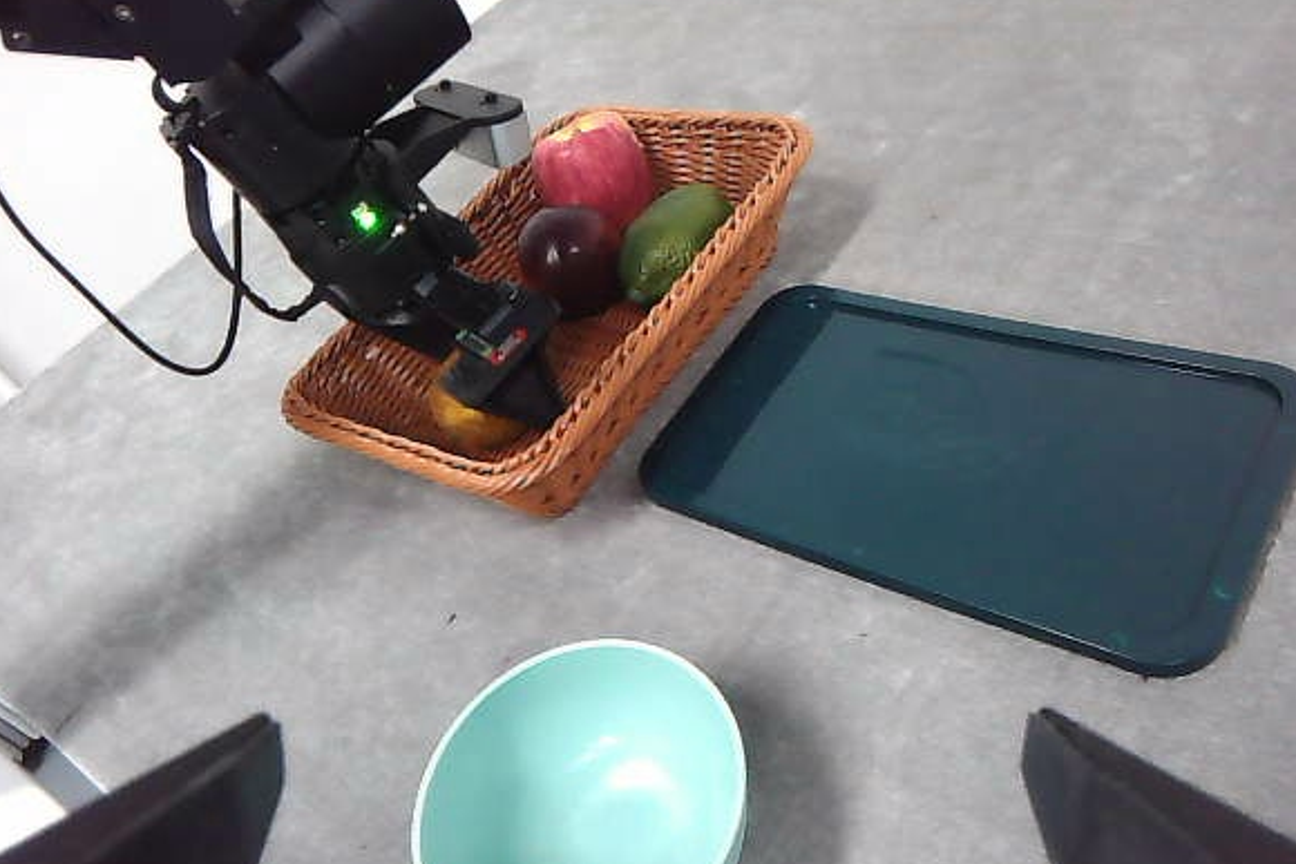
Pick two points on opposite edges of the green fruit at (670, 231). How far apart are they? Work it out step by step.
True size ≈ 7.4 cm
Edge pixels: (623, 287), (711, 186)
Size in pixels = √((711 − 623)² + (287 − 186)²) = 134 px
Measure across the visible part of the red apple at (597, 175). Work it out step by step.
True size ≈ 6.5 cm
Edge pixels: (544, 202), (642, 153)
Size in pixels = √((642 − 544)² + (202 − 153)²) = 110 px
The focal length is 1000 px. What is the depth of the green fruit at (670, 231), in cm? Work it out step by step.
Distance = focal length × true size / size in pixels = 1000 × 7.4 / 134 = 55.2 cm
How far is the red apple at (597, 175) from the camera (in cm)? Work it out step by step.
Distance = focal length × true size / size in pixels = 1000 × 6.5 / 110 = 59.1 cm
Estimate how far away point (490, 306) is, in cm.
47.2
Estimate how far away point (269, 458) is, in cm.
60.8
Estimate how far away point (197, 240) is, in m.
0.444
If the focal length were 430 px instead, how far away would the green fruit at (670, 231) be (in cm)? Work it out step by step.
Distance = focal length × true size / size in pixels = 430 × 7.4 / 134 = 23.7 cm
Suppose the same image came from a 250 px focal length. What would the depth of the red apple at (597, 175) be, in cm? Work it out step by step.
Distance = focal length × true size / size in pixels = 250 × 6.5 / 110 = 14.8 cm
